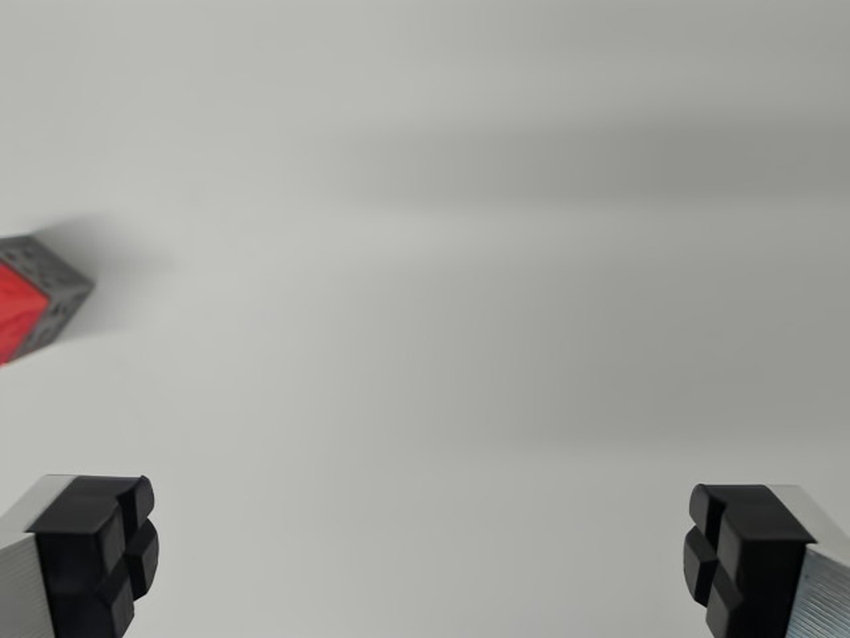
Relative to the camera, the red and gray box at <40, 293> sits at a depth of 39 centimeters.
